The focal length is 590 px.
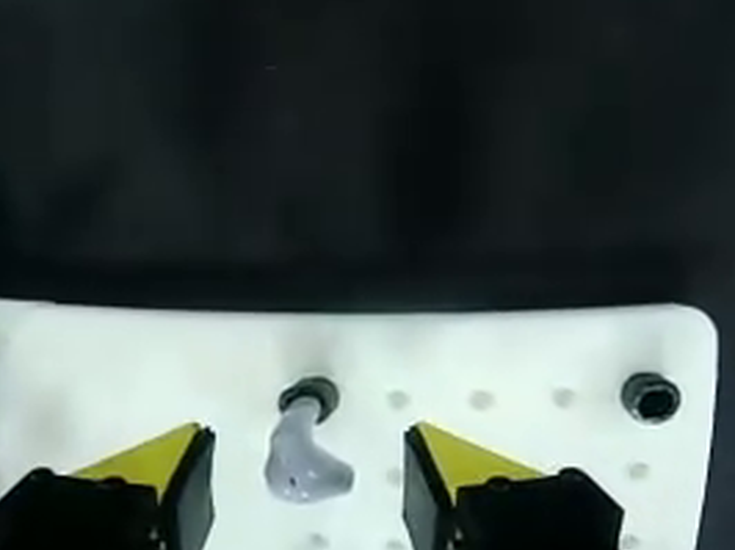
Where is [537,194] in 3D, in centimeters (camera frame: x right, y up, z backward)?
(4.2, 1.9, -13.8)

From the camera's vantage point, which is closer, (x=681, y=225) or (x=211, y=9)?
(x=681, y=225)

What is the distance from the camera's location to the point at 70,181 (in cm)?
16.4

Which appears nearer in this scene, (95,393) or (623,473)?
(623,473)

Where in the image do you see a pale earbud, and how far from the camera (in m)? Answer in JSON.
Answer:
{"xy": [305, 454], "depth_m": 0.112}

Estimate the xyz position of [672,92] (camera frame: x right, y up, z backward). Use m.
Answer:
(0.079, 0.045, -0.130)

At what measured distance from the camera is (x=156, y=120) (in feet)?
0.520

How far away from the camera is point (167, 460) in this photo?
95mm

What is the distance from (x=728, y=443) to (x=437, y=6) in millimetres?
139

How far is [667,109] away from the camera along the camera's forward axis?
131 millimetres

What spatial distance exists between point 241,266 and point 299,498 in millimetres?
67

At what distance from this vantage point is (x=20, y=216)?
0.553 ft

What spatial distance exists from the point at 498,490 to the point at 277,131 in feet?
0.348

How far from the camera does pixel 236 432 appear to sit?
0.475ft

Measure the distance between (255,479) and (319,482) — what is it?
41mm

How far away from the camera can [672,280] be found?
13.2cm

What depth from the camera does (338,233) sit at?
14.8 centimetres
